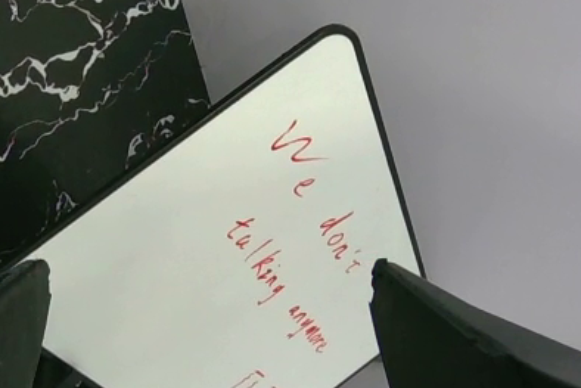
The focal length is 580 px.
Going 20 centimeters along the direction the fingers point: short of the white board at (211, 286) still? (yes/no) No
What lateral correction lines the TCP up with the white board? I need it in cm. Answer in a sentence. The lateral shift required before the jaws line up with the white board is 0.2 centimeters to the right.
